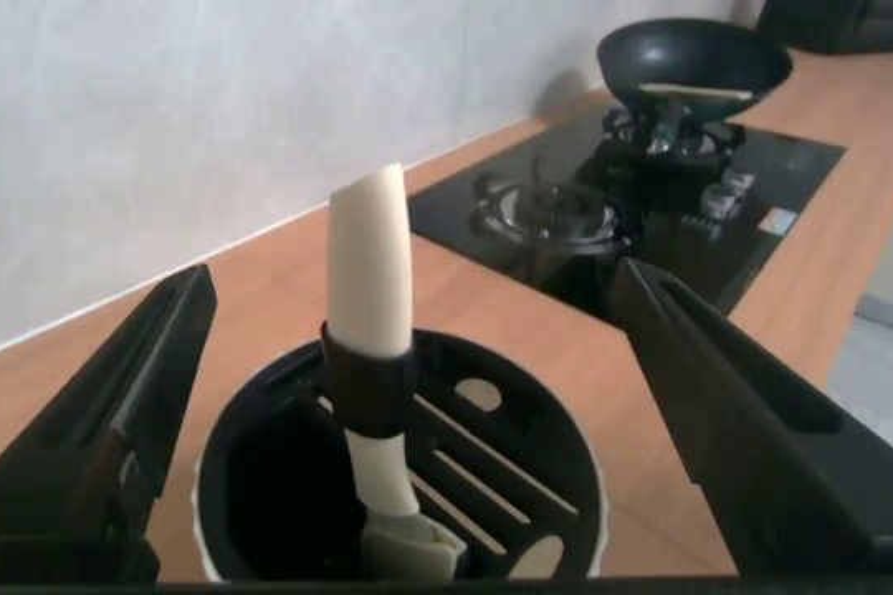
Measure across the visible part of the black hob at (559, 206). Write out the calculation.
Real span ≈ 42.2 cm
Opposite edges: (431, 188), (781, 239)
Apparent span = √((781 - 431)² + (239 - 188)²) = 354 px
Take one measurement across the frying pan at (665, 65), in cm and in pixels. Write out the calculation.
Real span ≈ 24.1 cm
Opposite edges: (598, 56), (780, 82)
Apparent span = √((780 - 598)² + (82 - 56)²) = 184 px
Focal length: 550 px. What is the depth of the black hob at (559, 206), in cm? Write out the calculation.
Distance from the camera = focal length · real span / apparent span = 550 · 42.2 / 354 = 65.6 cm
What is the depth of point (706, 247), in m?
0.601
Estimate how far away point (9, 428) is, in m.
0.443
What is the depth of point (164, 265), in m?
0.636
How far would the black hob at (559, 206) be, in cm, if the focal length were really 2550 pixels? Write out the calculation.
Distance from the camera = focal length · real span / apparent span = 2550 · 42.2 / 354 = 304.0 cm
